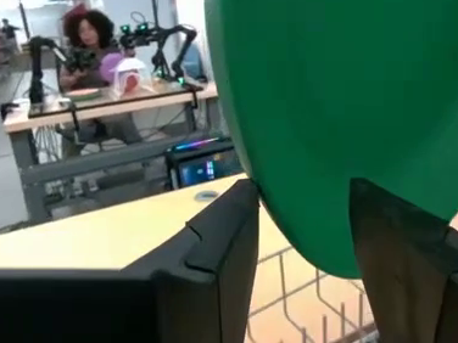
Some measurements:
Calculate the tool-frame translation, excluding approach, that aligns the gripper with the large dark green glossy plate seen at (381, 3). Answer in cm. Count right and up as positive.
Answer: (+3.3, +4.9)
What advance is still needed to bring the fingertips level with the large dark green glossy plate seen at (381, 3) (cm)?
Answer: 6.4
